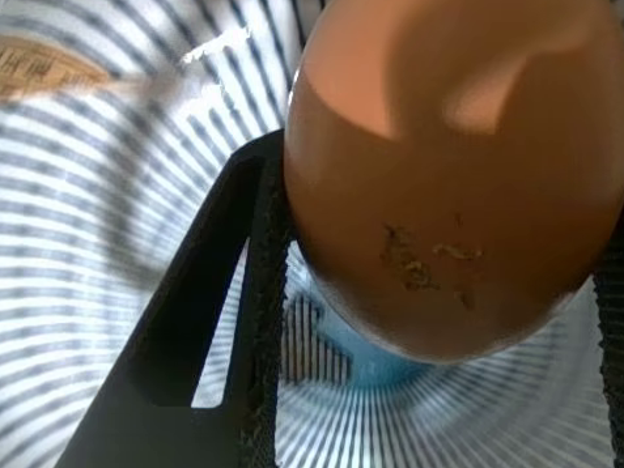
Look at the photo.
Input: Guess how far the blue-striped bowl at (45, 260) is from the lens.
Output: ~7 inches
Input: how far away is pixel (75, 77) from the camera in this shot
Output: ~6 inches
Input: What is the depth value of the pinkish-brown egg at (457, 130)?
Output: ~4 inches
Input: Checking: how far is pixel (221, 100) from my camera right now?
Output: ~6 inches
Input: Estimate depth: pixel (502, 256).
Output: ~4 inches
